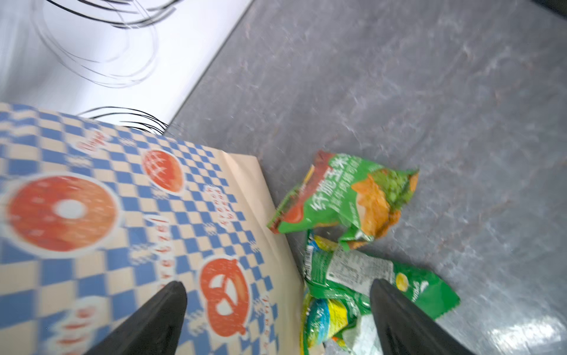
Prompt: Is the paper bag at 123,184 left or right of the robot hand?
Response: left

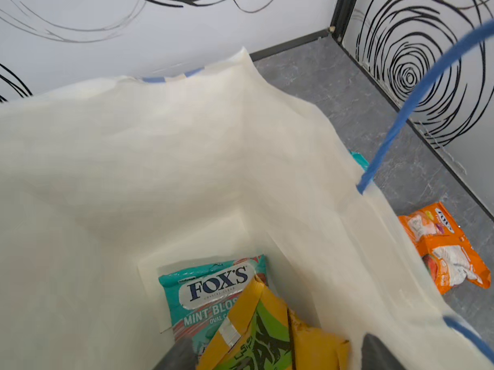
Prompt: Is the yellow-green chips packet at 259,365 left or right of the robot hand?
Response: left

